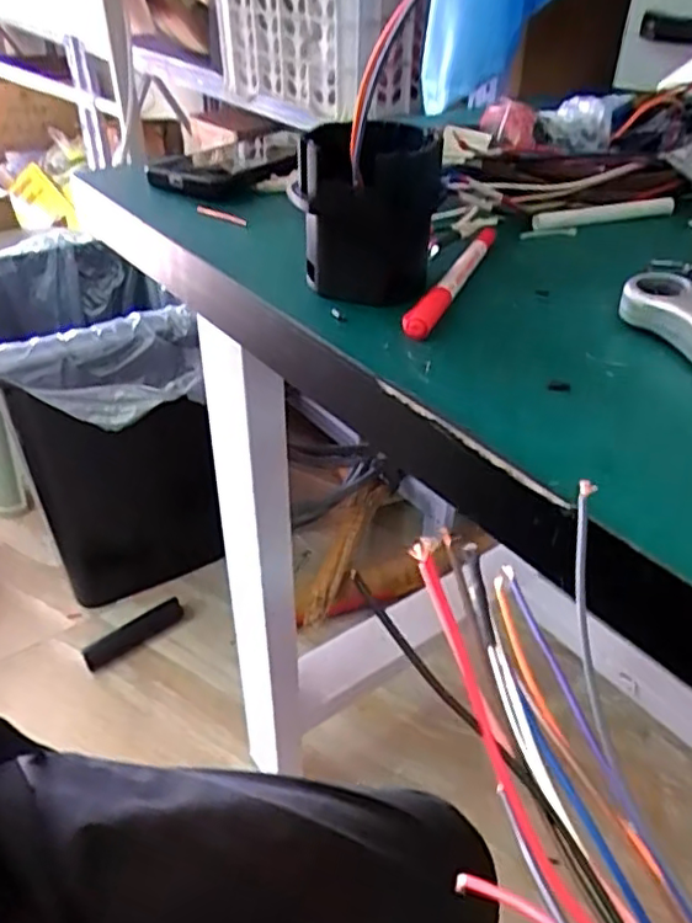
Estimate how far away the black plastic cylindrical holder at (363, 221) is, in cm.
36.8
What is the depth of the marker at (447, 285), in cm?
39.6
